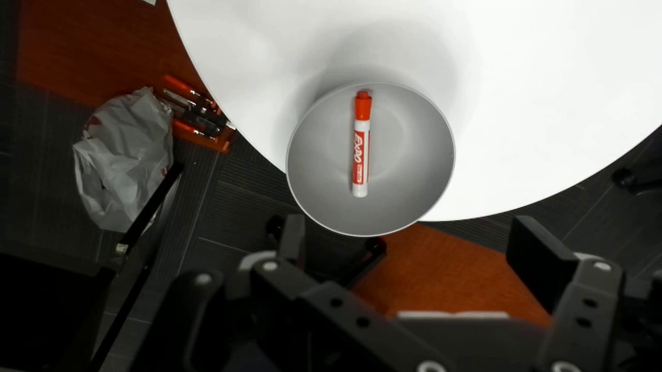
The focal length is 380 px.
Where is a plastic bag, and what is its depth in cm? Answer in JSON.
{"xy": [124, 160], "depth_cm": 92.7}
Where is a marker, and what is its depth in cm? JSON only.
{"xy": [361, 149], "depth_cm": 41.2}
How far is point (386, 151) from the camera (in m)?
0.443
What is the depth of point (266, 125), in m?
0.415
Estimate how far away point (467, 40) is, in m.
0.390
